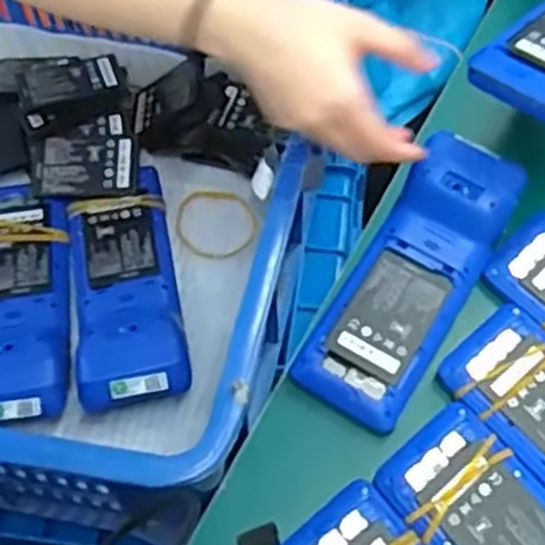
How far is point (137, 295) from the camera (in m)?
0.654
